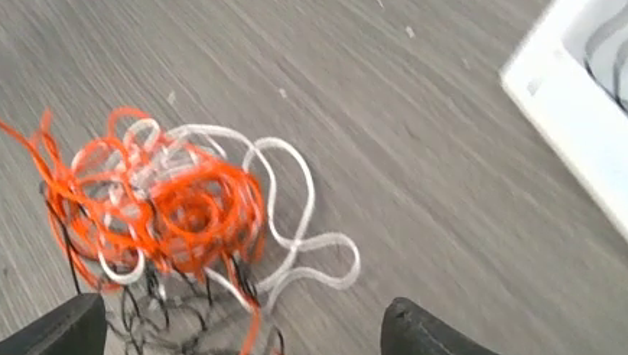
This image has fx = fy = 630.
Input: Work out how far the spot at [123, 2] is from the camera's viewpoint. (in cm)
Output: 41.6 cm
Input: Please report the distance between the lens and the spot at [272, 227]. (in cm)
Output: 30.9 cm
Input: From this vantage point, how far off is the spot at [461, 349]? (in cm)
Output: 10.6 cm
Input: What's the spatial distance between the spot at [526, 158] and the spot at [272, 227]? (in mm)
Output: 121 mm
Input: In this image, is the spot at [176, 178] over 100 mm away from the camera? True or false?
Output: true
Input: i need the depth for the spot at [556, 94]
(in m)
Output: 0.260 m
